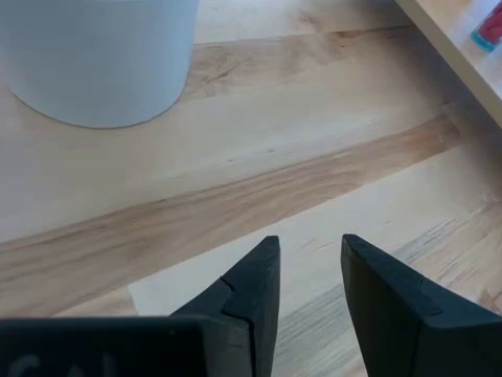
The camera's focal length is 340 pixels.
The remaining forward travel before the fingers are even with the white plant pot at (93, 53) is 43 mm.
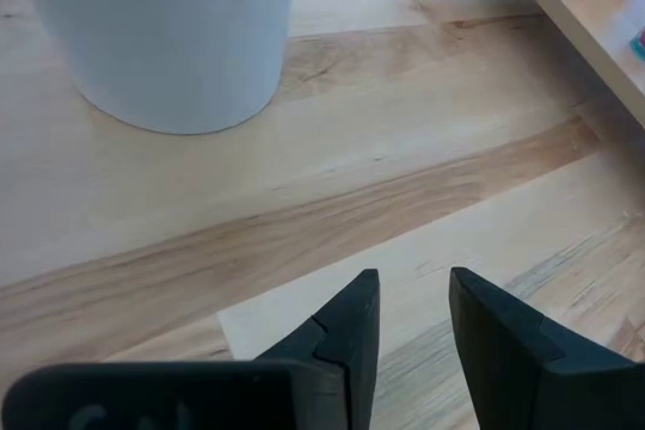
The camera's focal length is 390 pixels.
The remaining forward travel before the fingers are even with the white pot at (174, 60) is 44 mm.
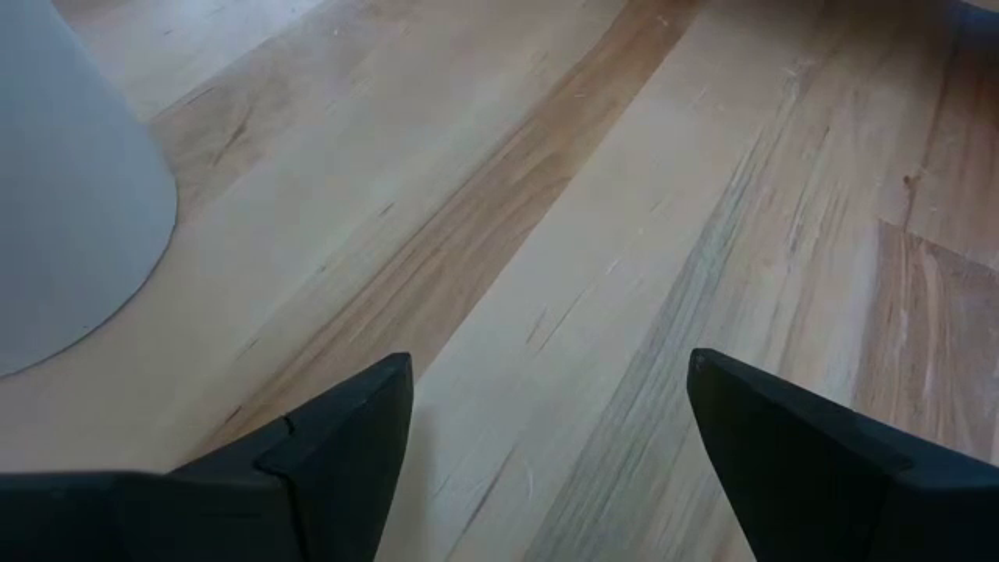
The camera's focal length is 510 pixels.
The remaining forward travel before the fingers are even with the white pot at (88, 192) is 16 mm.
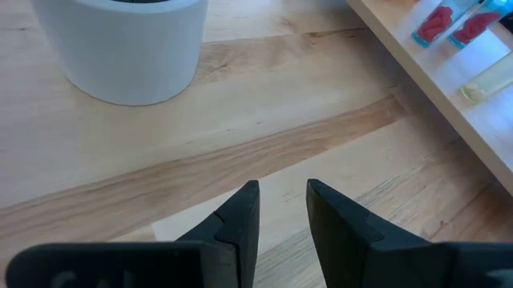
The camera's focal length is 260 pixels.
The remaining forward travel before the fingers are even with the white plant pot at (127, 44) is 42 mm.
